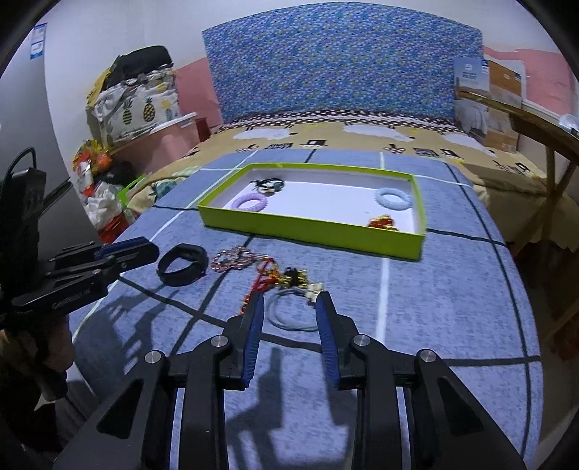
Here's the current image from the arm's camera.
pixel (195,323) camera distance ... 177 millimeters
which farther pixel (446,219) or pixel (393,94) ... pixel (393,94)
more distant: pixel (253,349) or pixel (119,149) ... pixel (119,149)
